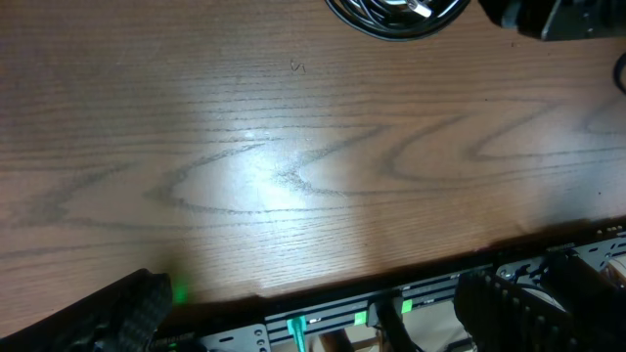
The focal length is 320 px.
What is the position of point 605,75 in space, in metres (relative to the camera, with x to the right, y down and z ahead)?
(0.297, -0.103, 0.322)

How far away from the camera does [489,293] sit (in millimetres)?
79

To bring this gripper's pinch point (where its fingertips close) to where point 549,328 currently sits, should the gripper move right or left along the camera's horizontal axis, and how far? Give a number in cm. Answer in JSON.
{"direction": "right", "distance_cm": 4.7}

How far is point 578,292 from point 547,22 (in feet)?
1.323

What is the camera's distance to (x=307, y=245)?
1.129ft

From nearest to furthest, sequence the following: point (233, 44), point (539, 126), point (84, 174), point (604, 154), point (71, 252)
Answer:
point (233, 44) < point (84, 174) < point (71, 252) < point (539, 126) < point (604, 154)

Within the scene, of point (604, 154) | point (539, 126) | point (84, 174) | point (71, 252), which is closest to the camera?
point (84, 174)

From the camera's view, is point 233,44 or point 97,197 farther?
point 97,197

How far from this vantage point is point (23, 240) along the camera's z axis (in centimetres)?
26.3

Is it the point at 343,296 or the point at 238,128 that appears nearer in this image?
the point at 238,128

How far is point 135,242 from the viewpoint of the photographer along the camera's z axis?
0.290m

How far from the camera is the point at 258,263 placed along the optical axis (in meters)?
0.339

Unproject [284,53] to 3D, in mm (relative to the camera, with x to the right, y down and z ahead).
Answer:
(-24, -92, 238)

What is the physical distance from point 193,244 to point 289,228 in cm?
9.4

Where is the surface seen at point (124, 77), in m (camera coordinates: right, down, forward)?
(-0.134, -0.069, 0.221)

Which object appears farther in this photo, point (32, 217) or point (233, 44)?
point (32, 217)

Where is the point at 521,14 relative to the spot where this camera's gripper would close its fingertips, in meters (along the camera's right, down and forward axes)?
(0.092, -0.106, 0.044)

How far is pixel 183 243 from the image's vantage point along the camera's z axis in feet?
0.996

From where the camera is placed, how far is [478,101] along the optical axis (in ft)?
0.987

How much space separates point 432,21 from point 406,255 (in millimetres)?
265

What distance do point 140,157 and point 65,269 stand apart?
5.43 inches

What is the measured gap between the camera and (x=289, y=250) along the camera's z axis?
341mm

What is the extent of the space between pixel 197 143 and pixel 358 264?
0.232 metres

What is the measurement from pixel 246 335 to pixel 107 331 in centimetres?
32.3

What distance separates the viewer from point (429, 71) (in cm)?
27.4

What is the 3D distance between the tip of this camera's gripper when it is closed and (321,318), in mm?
320

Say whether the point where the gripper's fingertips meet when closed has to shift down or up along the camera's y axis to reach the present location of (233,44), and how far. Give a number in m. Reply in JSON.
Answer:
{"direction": "up", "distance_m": 0.128}
